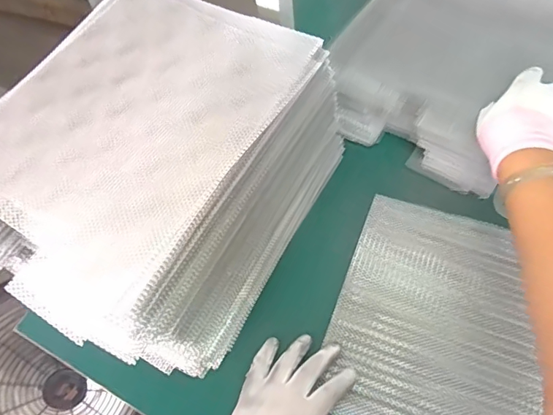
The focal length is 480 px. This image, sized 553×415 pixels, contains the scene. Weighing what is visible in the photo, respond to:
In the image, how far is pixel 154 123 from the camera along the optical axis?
475 mm

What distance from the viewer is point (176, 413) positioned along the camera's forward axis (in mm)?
543

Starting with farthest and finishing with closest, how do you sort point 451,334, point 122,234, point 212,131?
point 451,334, point 212,131, point 122,234

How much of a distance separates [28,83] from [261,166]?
0.822 ft

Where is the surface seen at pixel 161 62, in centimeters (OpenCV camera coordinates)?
(-12.0, -15.1, 52.0)

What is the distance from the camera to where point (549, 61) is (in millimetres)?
615

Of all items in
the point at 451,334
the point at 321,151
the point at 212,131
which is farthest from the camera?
the point at 321,151

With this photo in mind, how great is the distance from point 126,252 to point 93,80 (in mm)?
208

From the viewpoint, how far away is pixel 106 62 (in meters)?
0.516

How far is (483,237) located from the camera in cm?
55.5

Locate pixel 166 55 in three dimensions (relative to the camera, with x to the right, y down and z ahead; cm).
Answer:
(-11.5, -15.9, 52.3)

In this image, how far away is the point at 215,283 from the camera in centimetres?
47.0

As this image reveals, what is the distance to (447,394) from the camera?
47.8cm

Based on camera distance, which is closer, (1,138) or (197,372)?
(1,138)

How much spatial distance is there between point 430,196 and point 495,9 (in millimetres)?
290

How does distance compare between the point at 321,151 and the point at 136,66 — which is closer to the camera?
the point at 136,66

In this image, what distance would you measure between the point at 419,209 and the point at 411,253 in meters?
0.062

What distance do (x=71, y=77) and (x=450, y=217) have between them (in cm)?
44.8

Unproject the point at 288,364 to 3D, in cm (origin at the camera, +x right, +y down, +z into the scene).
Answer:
(1.3, 16.2, 49.6)

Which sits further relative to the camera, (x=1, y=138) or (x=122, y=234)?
(x=1, y=138)

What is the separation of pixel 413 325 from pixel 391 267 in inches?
2.83

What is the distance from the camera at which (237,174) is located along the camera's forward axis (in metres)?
0.436

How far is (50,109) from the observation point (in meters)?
0.482
